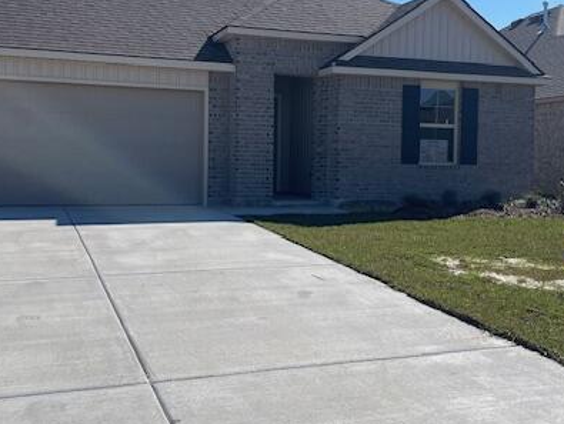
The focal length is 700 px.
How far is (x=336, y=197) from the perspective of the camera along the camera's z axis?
578 inches

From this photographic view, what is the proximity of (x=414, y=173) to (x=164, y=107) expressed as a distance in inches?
218

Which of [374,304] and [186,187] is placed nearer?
[374,304]

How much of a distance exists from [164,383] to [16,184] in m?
10.1

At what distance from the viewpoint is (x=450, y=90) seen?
609 inches

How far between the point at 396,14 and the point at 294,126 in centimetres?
355

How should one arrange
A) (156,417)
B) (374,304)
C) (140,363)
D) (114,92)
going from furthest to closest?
(114,92), (374,304), (140,363), (156,417)

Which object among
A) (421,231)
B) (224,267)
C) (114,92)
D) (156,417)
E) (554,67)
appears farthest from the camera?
(554,67)

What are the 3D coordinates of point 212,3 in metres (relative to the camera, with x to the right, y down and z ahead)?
(-1.65, -4.93, 16.19)

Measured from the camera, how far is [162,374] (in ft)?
14.9

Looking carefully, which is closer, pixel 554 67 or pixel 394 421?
pixel 394 421

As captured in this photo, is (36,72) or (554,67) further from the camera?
(554,67)

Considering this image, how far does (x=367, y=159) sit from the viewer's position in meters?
14.8

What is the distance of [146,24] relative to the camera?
14.5 m

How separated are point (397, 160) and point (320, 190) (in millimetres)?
1776

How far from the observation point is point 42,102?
1332 cm

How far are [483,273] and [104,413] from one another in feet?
17.2

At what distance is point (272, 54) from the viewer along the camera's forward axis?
14.3m

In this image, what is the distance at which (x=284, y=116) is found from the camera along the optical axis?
17025 millimetres

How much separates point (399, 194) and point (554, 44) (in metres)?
11.5

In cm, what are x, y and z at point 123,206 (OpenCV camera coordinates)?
(-324, -12, 1414)

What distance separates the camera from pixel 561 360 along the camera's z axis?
500 centimetres

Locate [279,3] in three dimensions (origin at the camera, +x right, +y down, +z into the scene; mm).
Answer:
(-62, -4601, 15157)
